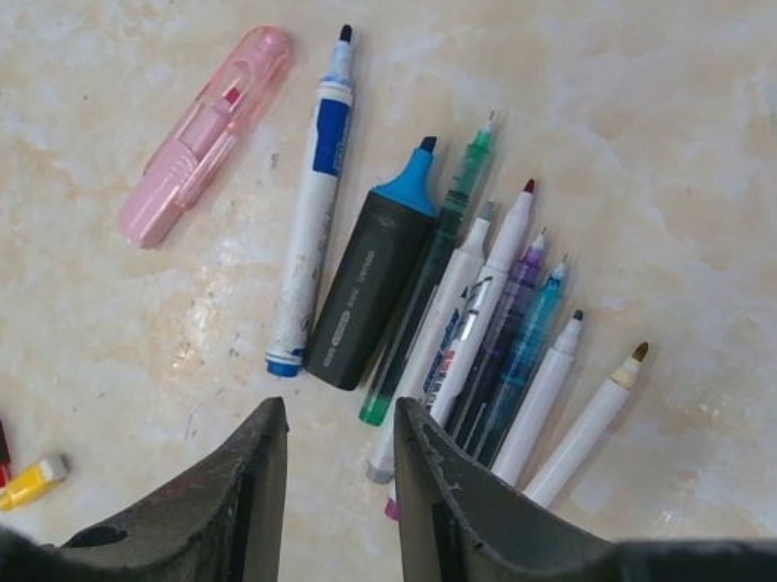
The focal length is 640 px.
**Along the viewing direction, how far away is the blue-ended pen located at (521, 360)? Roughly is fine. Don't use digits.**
twenty-three centimetres

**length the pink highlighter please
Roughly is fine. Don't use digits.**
eleven centimetres

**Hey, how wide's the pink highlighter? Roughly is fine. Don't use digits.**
three centimetres

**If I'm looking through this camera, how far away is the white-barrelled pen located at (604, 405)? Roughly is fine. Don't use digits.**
twenty-two centimetres

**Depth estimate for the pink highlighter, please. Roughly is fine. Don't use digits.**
twenty-six centimetres

